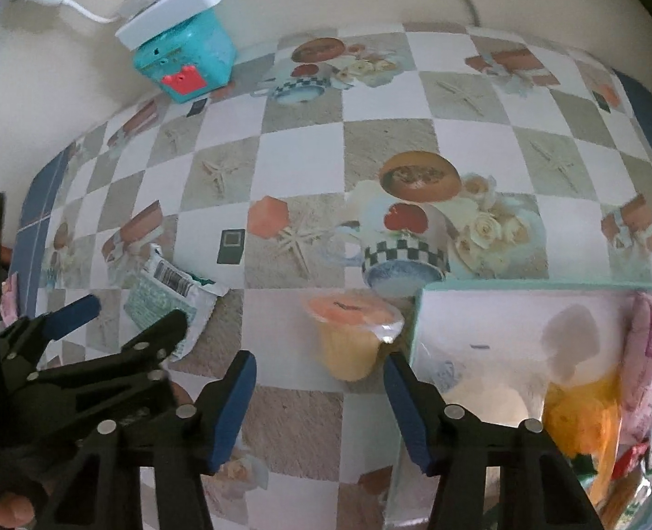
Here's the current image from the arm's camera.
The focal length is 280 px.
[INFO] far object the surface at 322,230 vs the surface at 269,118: surface at 269,118
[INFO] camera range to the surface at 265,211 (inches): 7.5
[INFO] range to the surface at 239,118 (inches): 8.6
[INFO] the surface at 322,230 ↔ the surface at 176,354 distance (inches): 5.0
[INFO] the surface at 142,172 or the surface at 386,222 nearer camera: surface at 386,222
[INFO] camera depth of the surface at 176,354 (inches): 6.5
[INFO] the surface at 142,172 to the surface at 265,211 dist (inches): 6.5
